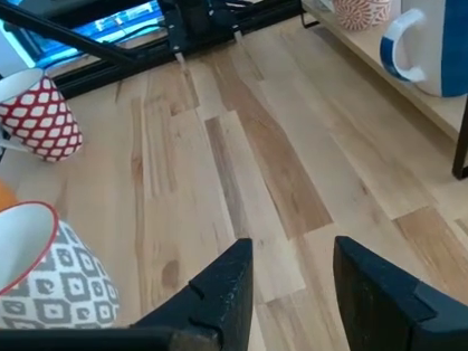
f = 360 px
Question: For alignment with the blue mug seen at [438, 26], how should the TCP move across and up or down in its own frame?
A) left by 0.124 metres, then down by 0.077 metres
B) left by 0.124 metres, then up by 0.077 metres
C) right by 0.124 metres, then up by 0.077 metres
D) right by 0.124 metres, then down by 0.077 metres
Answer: C)

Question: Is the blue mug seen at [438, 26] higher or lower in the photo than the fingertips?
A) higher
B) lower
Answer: A)

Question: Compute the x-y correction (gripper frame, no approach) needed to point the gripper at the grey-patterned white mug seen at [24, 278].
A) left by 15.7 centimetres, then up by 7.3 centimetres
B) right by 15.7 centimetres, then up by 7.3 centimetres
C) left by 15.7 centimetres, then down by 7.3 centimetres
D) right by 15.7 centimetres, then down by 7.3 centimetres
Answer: C)

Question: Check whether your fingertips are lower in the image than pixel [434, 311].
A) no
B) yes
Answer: A)

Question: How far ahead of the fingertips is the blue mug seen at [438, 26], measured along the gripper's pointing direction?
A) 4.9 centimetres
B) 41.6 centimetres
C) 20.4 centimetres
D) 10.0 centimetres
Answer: C)

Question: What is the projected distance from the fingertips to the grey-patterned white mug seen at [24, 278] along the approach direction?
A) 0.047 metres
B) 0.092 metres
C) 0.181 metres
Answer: B)

